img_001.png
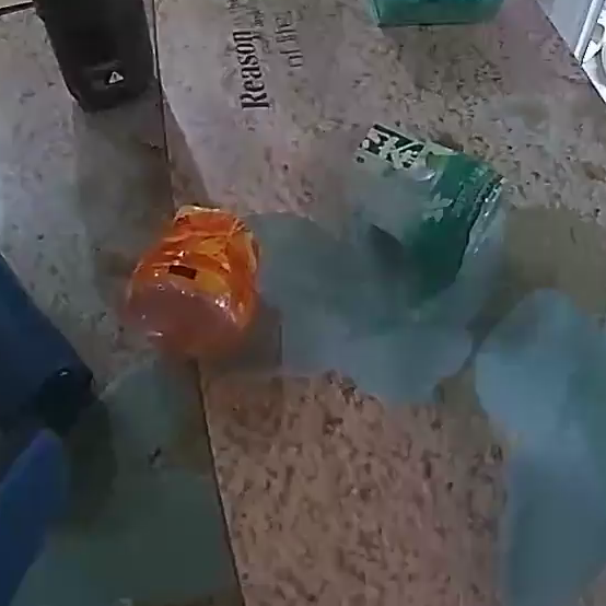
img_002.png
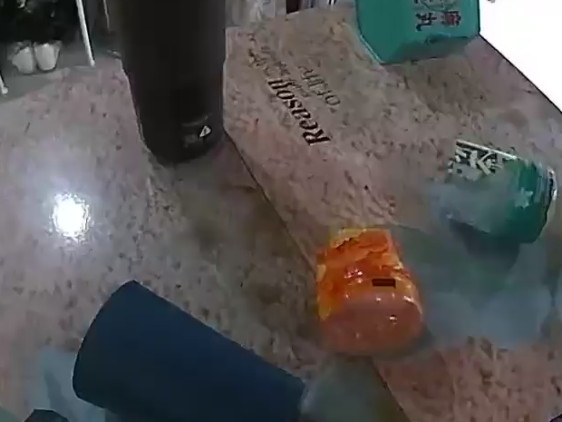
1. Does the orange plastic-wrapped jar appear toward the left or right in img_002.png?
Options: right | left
right
